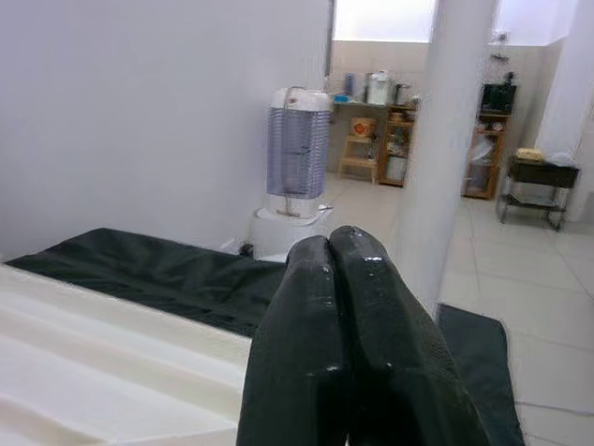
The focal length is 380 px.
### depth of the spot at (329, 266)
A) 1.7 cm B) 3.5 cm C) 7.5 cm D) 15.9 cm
C

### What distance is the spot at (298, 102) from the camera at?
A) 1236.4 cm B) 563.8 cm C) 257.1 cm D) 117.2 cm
D

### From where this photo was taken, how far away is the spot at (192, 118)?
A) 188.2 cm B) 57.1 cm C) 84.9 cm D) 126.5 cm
C

